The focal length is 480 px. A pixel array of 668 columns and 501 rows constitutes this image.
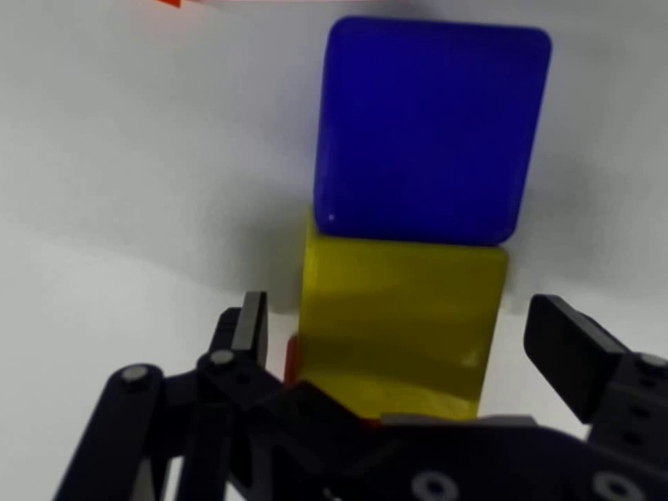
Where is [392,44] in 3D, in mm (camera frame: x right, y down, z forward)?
(12, -44, 103)

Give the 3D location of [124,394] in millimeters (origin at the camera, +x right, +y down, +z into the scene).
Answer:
(-44, 30, 97)

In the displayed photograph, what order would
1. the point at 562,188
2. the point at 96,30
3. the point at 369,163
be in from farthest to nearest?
the point at 562,188, the point at 96,30, the point at 369,163

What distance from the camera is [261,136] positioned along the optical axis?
0.512 feet

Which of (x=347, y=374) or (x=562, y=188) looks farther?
(x=562, y=188)

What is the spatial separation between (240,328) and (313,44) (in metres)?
0.090

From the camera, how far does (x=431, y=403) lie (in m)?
0.129

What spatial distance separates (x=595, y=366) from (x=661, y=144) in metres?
0.084

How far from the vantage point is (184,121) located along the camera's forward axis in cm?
15.3

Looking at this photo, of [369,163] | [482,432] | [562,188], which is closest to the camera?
[482,432]

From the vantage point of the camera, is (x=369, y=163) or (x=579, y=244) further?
(x=579, y=244)

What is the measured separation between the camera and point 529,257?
6.78 inches

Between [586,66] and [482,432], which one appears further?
[586,66]

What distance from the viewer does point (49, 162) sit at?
0.155 meters

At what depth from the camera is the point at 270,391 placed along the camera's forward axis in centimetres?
10.1

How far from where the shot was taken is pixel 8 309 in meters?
0.168

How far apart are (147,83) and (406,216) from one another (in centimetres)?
9.6

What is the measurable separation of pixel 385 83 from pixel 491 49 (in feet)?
0.077

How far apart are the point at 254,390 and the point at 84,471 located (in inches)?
1.38

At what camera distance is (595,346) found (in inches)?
4.96

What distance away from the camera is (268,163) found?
6.24 inches

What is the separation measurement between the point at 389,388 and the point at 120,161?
0.113 meters

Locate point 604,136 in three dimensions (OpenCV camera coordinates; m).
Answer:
(0.088, -0.037, 0.162)
